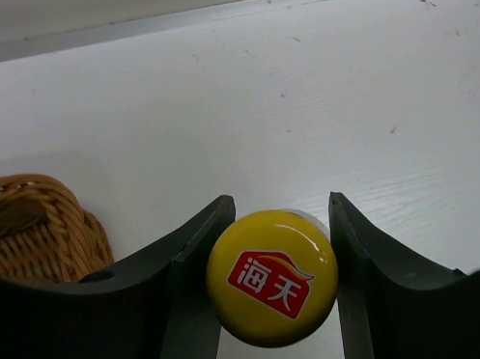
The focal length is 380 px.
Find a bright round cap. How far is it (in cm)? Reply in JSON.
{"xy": [271, 268], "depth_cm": 9.2}
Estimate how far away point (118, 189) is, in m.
0.29
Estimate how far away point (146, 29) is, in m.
0.34
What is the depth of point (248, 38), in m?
0.34
